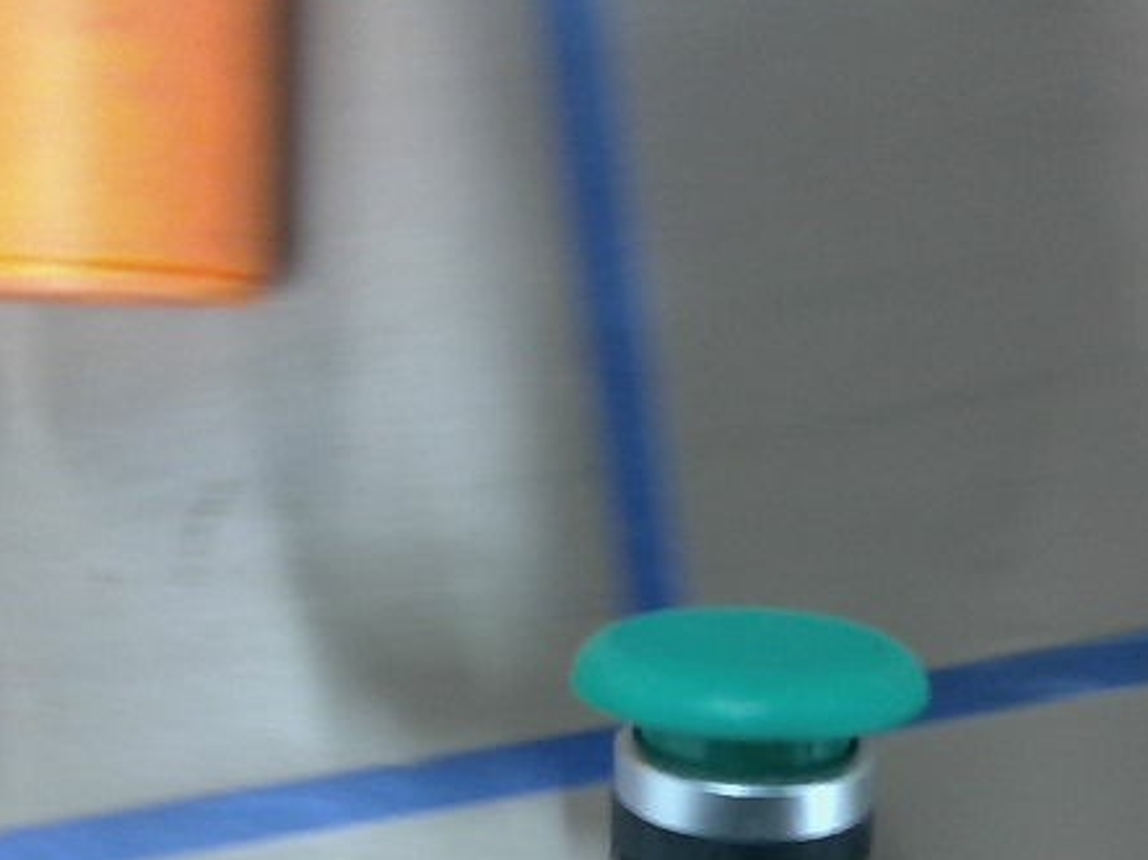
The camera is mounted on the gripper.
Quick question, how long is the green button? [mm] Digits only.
37

